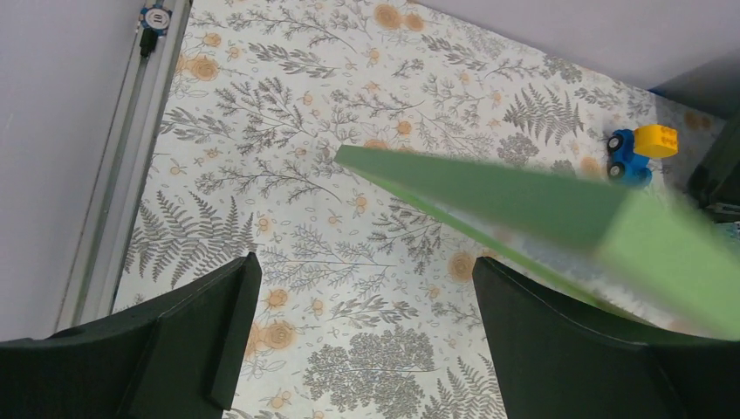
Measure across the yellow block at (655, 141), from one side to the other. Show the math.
Real size ≈ 5.2 cm
Opposite edges: (655, 124), (655, 158)
Size in pixels = 158 - 124 = 34 px
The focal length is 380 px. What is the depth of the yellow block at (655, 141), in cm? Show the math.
Depth = focal length * real size / size in pixels = 380 * 5.2 / 34 = 58.1 cm
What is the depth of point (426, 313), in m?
0.457
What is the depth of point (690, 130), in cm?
68.9
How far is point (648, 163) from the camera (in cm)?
63.6
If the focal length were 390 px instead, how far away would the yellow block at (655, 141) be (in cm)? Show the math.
Depth = focal length * real size / size in pixels = 390 * 5.2 / 34 = 59.6 cm
